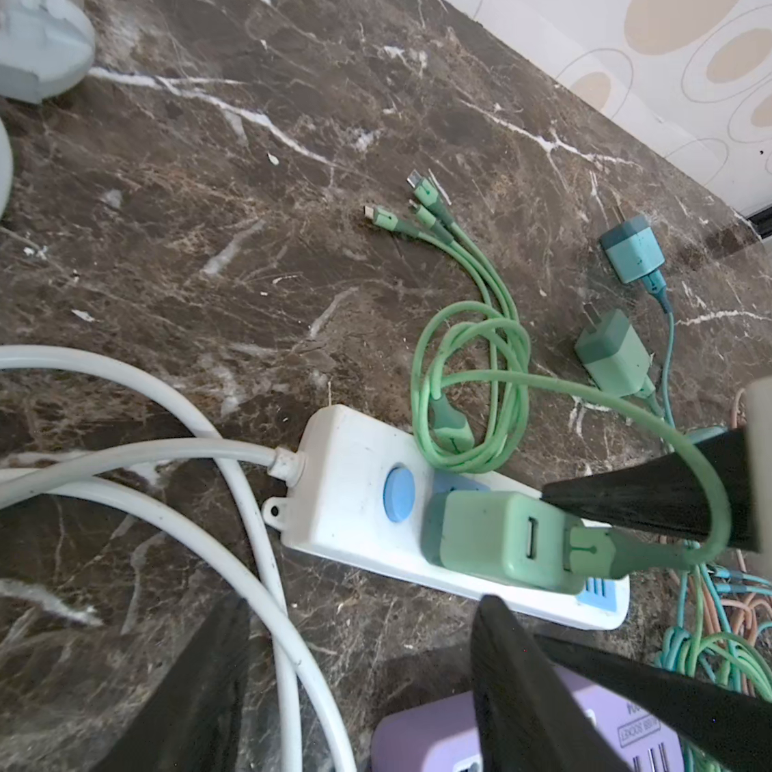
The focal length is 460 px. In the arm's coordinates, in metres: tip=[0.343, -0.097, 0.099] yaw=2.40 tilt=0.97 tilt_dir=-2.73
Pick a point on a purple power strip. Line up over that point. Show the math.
Purple power strip: pixel (425, 739)
Spot straight below the gripper: (225, 602)
Gap right in the picture ≈ 0.070 m
Gap up in the picture ≈ -0.043 m
Picture right, in the arm's axes = (cos(yaw), sin(yaw)) = (cos(2.40), sin(2.40)) = (-0.737, 0.675)
Picture up, in the arm's axes = (-sin(yaw), cos(yaw)) = (-0.675, -0.737)
Move = gap right * picture right + gap up * picture up = 0.070 * (-0.737, 0.675) + (-0.043) * (-0.675, -0.737) = (-0.023, 0.079) m
Target = tip + move = (0.343, -0.097) + (-0.023, 0.079) = (0.320, -0.018) m
Distance to move = sqrt((-0.023)^2 + 0.079^2) = 0.082 m
Lined up before the move (within 0.02 m)? 0.082 >= 0.02, so no
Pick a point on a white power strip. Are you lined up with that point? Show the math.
White power strip: pixel (330, 520)
Spot straight below the gripper: (225, 602)
Gap right in the picture ≈ 0.026 m
Gap up in the picture ≈ 0.025 m
Picture right, in the arm's axes = (cos(yaw), sin(yaw)) = (cos(2.40), sin(2.40)) = (-0.737, 0.675)
Picture up, in the arm's axes = (-sin(yaw), cos(yaw)) = (-0.675, -0.737)
Move = gap right * picture right + gap up * picture up = 0.026 * (-0.737, 0.675) + 0.025 * (-0.675, -0.737) = (-0.036, -0.001) m
Target = tip + move = (0.343, -0.097) + (-0.036, -0.001) = (0.307, -0.098) m
Distance to move = sqrt((-0.036)^2 + (-0.001)^2) = 0.036 m
Lined up (within 0.02 m)? 0.036 >= 0.02, so no
